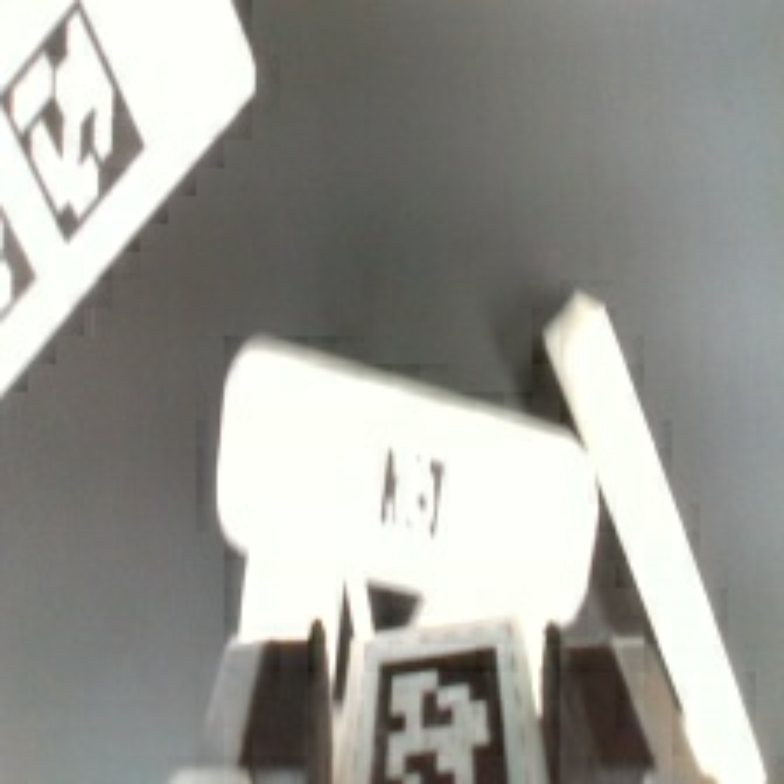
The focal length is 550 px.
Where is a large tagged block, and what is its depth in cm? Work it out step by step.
Position in the image: (362, 502)
Endpoints: (219, 494), (578, 599)
Size in the image = √((578 − 219)² + (599 − 494)²) = 374 px
Actual size ≈ 12.1 cm
Depth = focal length × actual size / size in the image = 550 × 12.1 / 374 = 17.8 cm
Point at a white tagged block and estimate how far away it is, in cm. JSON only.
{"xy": [106, 103], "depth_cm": 24.3}
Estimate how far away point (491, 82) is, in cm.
25.5
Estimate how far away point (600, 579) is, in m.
0.291
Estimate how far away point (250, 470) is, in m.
0.175
